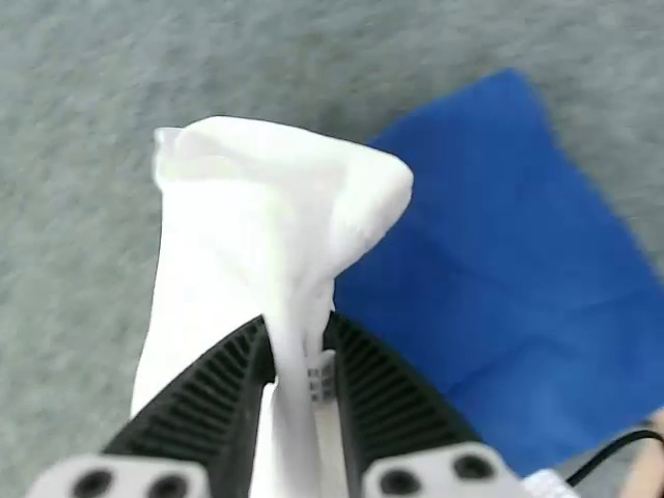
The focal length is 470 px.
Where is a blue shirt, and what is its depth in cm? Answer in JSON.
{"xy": [498, 250], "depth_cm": 20.9}
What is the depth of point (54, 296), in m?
0.263
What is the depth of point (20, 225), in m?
0.269
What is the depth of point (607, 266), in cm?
20.1
